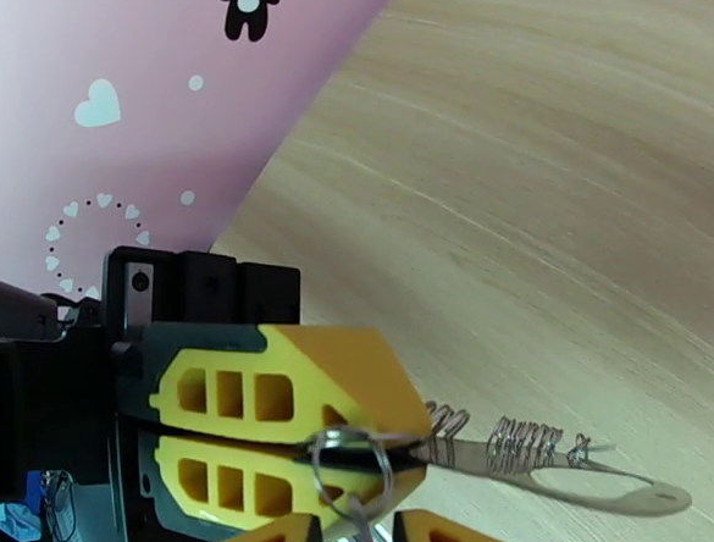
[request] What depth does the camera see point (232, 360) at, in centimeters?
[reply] 10.9 centimeters
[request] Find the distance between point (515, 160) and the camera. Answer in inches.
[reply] 18.9 inches
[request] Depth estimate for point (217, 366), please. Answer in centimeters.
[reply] 11.1 centimeters
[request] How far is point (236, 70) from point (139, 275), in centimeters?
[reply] 63.9 centimeters
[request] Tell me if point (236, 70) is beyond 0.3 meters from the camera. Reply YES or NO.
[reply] YES
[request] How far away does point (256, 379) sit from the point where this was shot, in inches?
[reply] 4.2 inches
